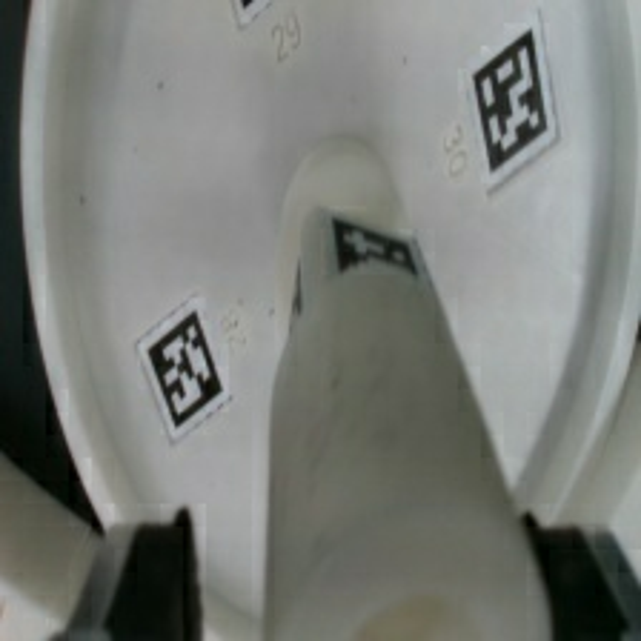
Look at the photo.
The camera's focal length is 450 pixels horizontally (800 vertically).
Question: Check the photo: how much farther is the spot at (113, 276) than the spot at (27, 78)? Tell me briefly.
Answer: Roughly 2.3 cm farther from the camera.

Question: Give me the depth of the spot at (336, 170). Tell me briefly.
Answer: The camera is 15.1 cm from the spot at (336, 170).

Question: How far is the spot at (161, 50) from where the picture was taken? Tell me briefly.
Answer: It's 14.9 cm away.

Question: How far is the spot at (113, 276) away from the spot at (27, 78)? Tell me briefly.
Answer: Roughly 4.3 cm in a straight line.

